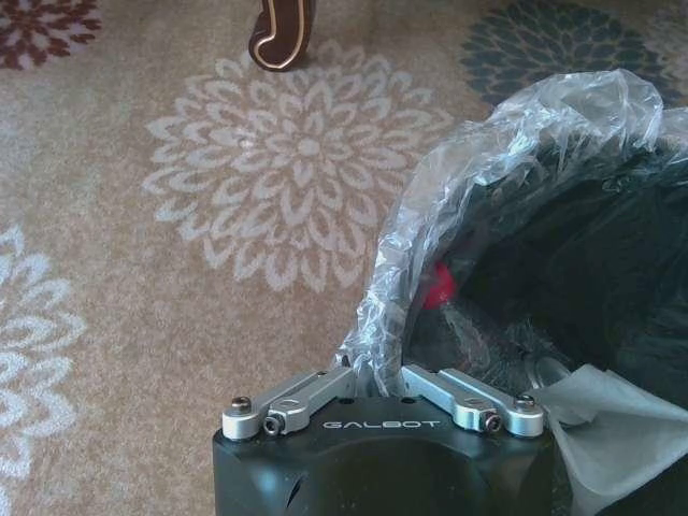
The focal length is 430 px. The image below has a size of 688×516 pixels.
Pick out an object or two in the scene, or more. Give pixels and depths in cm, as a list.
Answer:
- carved table leg (282, 32): 61.4 cm

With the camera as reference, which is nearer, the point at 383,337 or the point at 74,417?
the point at 383,337

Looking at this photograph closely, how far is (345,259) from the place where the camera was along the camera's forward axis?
553mm

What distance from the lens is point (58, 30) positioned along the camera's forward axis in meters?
0.674

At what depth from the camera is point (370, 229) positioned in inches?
22.59

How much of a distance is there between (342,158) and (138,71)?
0.352 m

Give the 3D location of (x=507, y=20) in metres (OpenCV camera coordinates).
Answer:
(0.297, -0.447, 0.769)

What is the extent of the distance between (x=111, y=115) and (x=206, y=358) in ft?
1.300

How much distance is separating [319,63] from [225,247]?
1.169 feet

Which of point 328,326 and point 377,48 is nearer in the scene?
point 328,326

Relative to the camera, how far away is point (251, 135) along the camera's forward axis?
0.621m

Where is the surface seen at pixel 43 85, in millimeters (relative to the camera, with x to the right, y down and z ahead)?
(-452, -268, 628)

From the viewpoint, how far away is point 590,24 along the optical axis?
0.784m

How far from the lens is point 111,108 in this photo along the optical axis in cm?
62.1

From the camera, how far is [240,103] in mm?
643

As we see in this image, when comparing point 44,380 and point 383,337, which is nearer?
point 383,337

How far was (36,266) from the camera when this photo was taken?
0.516 metres

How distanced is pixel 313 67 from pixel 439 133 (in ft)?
0.762
